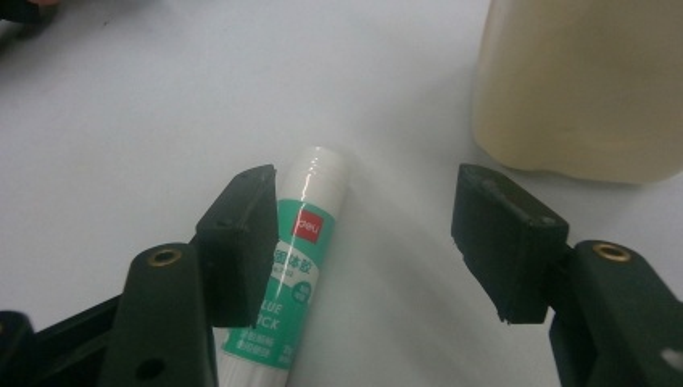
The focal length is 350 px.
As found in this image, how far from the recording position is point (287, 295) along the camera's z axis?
0.394 ft

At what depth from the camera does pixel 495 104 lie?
4.97 inches

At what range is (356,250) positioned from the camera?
0.482 ft

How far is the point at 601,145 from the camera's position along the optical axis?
0.394ft

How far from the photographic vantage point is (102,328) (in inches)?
2.55

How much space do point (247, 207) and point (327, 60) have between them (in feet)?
0.475

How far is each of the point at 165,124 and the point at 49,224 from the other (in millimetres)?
74

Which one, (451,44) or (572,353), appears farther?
(451,44)

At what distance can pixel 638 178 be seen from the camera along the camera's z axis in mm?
134

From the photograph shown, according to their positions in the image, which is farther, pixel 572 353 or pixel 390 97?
pixel 390 97

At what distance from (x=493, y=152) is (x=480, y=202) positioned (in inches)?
2.59

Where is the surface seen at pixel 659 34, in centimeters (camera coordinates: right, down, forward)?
(7.5, -3.7, 8.3)

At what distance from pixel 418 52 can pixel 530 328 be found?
14.6 centimetres

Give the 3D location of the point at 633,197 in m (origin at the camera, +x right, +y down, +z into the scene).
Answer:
(0.120, 0.002, 0.143)

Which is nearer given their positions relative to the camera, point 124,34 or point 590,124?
point 590,124

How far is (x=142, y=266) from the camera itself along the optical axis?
0.215 ft

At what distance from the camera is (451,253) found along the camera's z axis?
0.142 meters
